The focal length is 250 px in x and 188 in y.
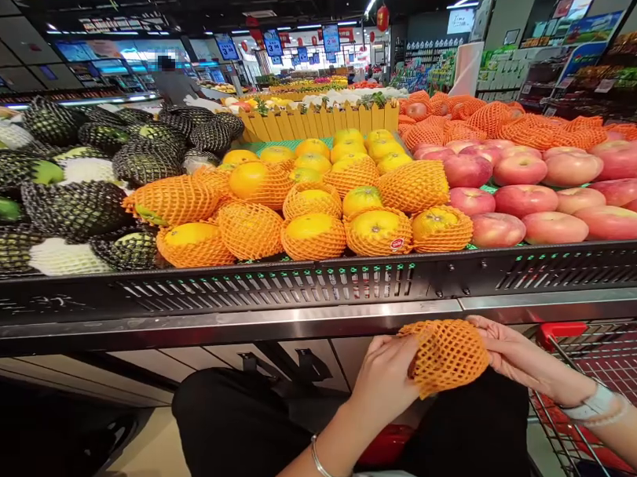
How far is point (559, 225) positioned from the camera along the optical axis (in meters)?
0.291

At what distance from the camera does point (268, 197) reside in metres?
0.384

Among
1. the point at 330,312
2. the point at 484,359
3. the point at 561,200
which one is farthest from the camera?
the point at 330,312

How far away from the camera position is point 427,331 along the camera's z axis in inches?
10.12

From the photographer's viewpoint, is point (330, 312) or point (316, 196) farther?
point (330, 312)

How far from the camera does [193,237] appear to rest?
1.129ft

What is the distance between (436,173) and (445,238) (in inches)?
4.14

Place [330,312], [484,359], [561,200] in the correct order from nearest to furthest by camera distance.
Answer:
1. [484,359]
2. [561,200]
3. [330,312]

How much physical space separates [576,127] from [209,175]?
0.864m

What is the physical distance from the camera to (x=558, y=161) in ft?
1.264

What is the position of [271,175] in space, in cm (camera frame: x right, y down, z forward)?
(-6.5, -12.1, 37.2)

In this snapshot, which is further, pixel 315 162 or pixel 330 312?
pixel 330 312

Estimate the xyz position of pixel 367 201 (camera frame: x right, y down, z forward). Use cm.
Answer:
(7.3, -7.3, 35.6)

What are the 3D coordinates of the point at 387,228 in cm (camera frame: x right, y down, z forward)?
(8.5, -1.6, 29.5)

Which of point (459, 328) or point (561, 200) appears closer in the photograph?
point (459, 328)

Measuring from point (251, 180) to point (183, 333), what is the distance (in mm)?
1167

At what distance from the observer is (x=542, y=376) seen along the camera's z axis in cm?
24.3

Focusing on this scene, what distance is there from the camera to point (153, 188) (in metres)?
0.357

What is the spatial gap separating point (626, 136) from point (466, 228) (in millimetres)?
671

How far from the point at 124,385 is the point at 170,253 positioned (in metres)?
0.895

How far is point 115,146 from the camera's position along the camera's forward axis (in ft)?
1.767

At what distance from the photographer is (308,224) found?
0.315 meters

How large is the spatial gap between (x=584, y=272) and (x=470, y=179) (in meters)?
0.267
